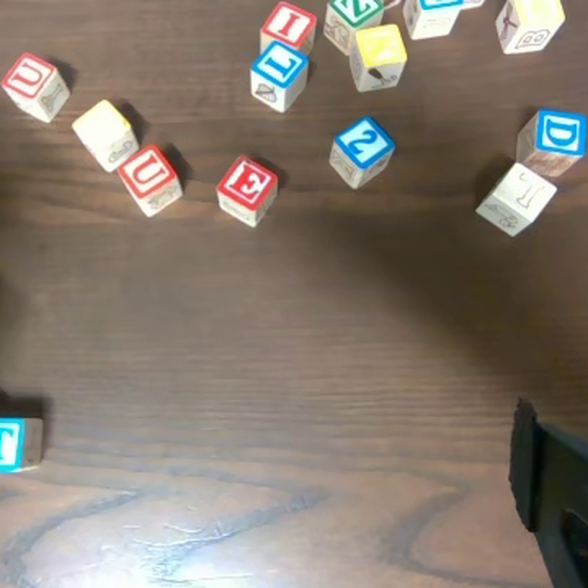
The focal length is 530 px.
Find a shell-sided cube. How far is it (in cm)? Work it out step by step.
Location: (103, 131)
Opposite edges: (88, 150), (125, 119)
Apparent size = √((125 − 88)² + (150 − 119)²) = 48 px
Physical size ≈ 3.3 cm
Distance from the camera = focal length × physical size / apparent size = 530 × 3.3 / 48 = 36.4 cm
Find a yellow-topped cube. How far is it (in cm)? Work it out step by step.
Location: (376, 56)
Opposite edges: (350, 62), (406, 53)
Apparent size = √((406 − 350)² + (62 − 53)²) = 57 px
Physical size ≈ 3.9 cm
Distance from the camera = focal length × physical size / apparent size = 530 × 3.9 / 57 = 36.3 cm
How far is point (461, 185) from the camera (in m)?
0.369
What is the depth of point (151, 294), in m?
0.360
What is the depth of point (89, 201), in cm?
37.9
